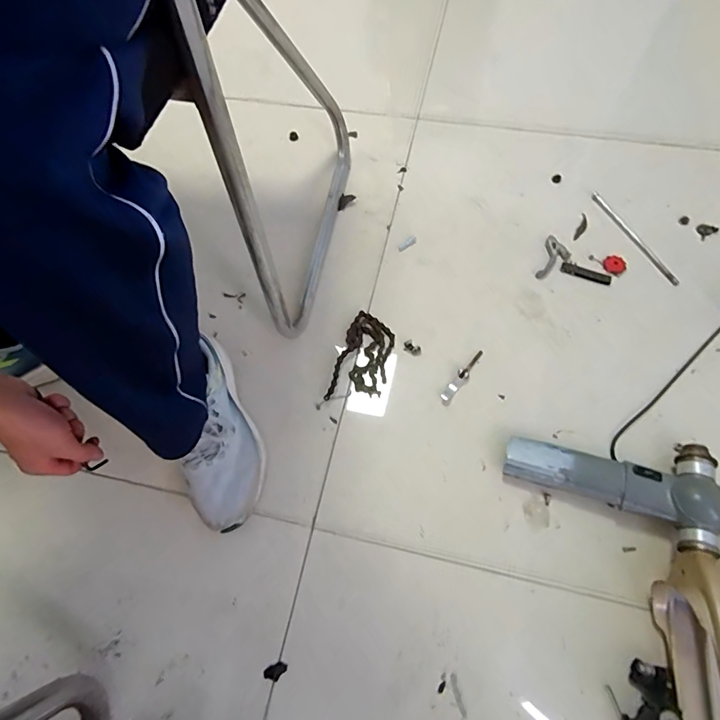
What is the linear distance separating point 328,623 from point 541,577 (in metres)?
0.268

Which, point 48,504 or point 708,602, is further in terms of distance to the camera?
point 48,504

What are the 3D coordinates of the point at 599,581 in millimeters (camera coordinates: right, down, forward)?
(293, 271, 543)

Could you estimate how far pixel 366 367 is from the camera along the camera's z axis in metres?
0.671

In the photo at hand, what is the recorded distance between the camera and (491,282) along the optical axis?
72.8cm

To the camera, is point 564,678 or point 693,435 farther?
point 693,435

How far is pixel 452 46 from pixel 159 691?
227.5cm

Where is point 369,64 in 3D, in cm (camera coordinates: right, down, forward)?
(4.2, -125.7, 188.5)

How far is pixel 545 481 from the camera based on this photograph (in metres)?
0.570

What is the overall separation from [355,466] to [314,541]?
0.360 feet

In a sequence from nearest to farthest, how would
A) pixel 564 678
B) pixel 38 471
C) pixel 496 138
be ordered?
1. pixel 38 471
2. pixel 564 678
3. pixel 496 138

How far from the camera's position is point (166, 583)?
57.6cm

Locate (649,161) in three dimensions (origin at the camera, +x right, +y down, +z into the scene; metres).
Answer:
(0.544, -0.374, 0.836)

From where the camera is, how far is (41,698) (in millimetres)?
396

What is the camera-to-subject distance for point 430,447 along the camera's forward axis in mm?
622

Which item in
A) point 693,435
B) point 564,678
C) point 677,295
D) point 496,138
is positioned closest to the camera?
point 564,678

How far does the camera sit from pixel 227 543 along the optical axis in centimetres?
58.3

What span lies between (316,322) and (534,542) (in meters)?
0.433

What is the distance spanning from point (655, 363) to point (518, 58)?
170.5 cm

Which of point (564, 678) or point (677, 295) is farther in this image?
point (677, 295)

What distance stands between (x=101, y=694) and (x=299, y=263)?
61.8cm

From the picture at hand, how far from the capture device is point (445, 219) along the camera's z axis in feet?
2.609

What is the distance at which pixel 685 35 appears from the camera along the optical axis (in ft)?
4.773
